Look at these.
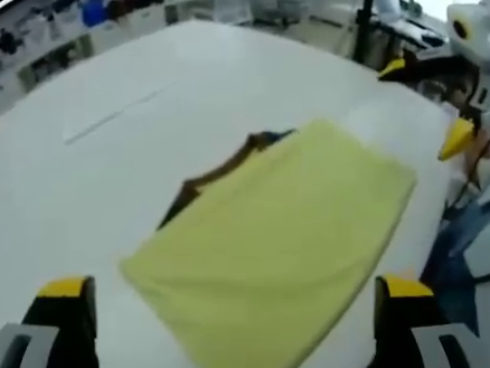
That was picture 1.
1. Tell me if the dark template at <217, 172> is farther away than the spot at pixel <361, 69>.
No
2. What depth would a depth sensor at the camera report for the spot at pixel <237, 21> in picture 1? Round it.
~198 cm
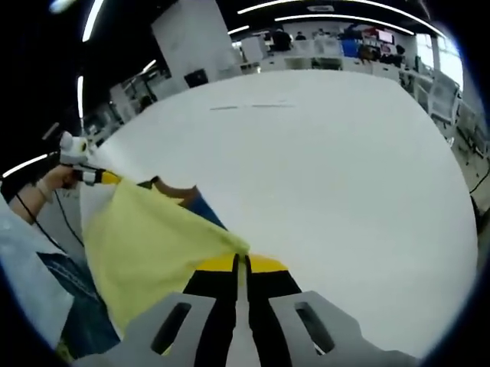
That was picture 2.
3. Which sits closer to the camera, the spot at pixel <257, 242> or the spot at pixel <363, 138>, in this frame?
The spot at pixel <257, 242>
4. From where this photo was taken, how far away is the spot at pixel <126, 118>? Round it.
~411 cm
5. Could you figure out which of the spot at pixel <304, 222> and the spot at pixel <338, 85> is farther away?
The spot at pixel <338, 85>
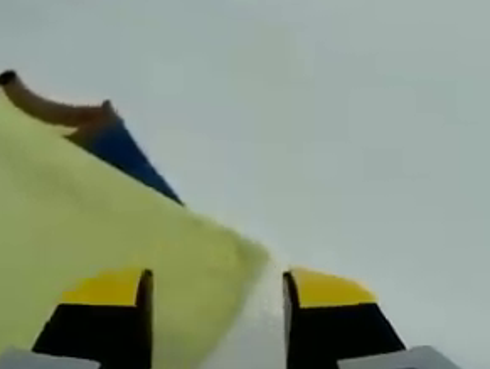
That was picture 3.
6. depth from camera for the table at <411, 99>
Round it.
~21 cm
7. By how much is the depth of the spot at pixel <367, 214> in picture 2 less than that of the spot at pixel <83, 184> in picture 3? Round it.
5 cm
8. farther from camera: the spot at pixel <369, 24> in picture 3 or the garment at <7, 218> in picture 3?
The spot at pixel <369, 24> in picture 3
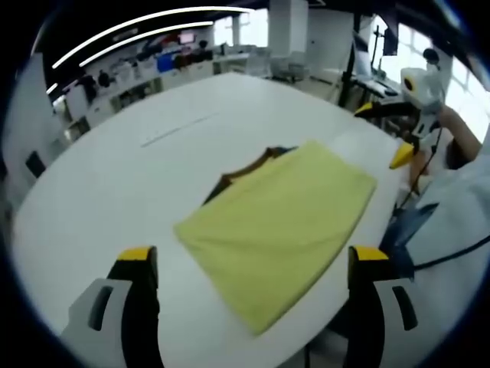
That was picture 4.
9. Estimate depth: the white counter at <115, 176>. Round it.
~31 cm
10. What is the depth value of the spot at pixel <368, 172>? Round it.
~31 cm
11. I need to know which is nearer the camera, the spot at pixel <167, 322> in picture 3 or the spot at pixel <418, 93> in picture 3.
The spot at pixel <167, 322> in picture 3
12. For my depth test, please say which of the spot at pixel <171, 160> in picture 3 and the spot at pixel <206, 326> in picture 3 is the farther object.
The spot at pixel <171, 160> in picture 3
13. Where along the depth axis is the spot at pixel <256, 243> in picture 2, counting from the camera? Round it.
~15 cm
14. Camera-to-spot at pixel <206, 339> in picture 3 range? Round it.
~14 cm
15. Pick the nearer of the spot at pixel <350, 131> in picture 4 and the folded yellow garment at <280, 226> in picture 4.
The folded yellow garment at <280, 226> in picture 4
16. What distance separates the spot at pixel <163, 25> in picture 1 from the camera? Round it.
~191 cm
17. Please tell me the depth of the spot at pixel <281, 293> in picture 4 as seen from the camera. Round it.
~17 cm
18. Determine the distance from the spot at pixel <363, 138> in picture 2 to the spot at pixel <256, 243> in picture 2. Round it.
~24 cm
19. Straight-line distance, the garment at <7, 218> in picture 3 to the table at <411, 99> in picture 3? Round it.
~26 cm
